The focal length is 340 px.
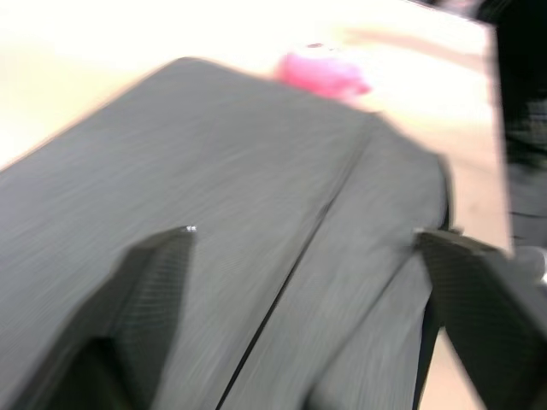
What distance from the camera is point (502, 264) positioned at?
0.231 feet

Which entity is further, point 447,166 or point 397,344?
point 447,166

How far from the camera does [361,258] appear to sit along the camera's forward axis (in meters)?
0.205

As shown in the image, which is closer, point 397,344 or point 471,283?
point 471,283

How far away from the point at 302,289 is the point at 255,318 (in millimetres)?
31

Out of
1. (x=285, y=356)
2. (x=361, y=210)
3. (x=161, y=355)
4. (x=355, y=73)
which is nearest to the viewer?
(x=161, y=355)

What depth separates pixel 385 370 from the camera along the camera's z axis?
16.5 centimetres

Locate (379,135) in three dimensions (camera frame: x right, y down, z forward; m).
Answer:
(0.085, -0.057, 0.276)

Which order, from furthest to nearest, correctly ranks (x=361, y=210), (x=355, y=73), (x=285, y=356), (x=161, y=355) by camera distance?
(x=355, y=73)
(x=361, y=210)
(x=285, y=356)
(x=161, y=355)

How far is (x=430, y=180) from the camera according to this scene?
0.259 m

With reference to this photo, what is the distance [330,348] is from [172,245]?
119 millimetres

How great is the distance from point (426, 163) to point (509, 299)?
227 mm

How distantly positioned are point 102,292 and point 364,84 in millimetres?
343

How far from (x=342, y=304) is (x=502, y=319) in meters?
0.125

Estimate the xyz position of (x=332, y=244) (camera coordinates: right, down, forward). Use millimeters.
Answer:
(35, 24, 208)

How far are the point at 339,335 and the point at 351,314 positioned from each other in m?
0.014

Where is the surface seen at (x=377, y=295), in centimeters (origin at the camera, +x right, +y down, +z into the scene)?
(5.8, 5.2, 19.1)

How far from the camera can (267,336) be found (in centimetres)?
16.9

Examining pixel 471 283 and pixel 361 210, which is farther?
pixel 361 210

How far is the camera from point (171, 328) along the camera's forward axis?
0.079 meters

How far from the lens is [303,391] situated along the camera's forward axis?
155 millimetres

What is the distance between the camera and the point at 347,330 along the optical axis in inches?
6.93

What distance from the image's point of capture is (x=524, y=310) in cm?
6.0
